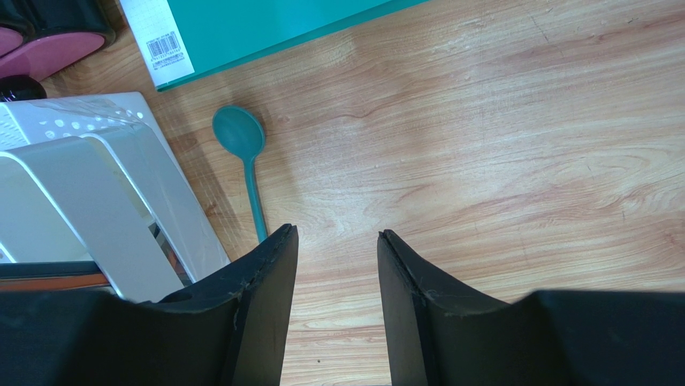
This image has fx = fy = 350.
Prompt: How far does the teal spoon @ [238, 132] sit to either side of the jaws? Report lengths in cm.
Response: The lateral move that lines the hand up with the teal spoon @ [238, 132] is 7.6cm left.

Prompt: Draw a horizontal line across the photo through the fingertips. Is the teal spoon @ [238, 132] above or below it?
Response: In the photo, the teal spoon @ [238, 132] is above the fingertips.

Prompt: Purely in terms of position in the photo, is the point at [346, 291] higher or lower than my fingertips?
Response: The point at [346, 291] is lower in the photo.

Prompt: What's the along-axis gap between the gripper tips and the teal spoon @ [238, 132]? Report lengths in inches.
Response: For the fingertips to be even with the teal spoon @ [238, 132], the arm must advance 4.8in.

